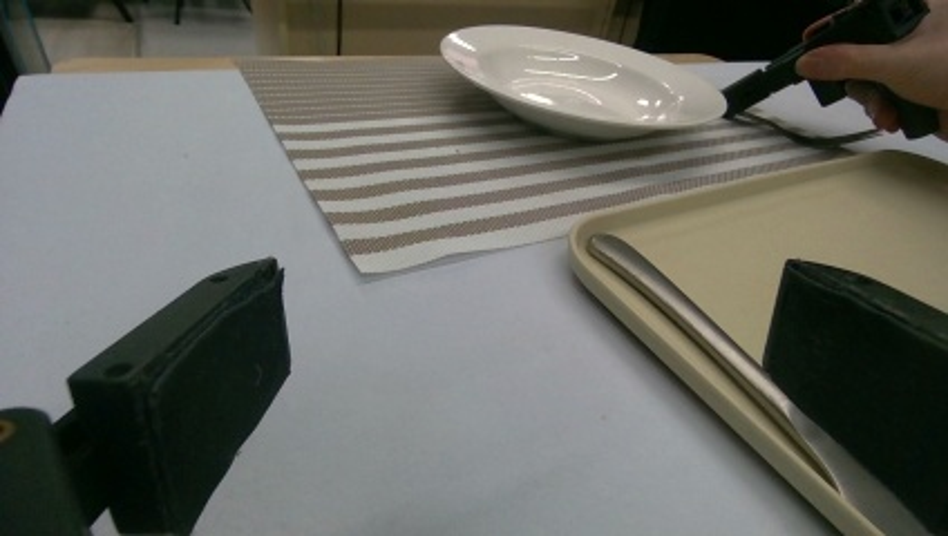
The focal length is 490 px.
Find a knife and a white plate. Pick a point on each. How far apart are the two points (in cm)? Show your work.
Knife: pixel (859, 487), depth ≈ 14.3 cm
White plate: pixel (591, 88), depth ≈ 41.7 cm
Difference across the image ≈ 22.1 cm
Depth difference = 41.7 - 14.3 = 27.4 cm
Straight-line distance = √(difference across the image² + depth difference²) = √(22.1² + 27.4²) = 35.2 cm
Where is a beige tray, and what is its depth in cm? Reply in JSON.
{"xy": [850, 213], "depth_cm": 30.9}
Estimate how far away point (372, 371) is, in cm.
16.4
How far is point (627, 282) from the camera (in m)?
0.214
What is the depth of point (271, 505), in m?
0.127
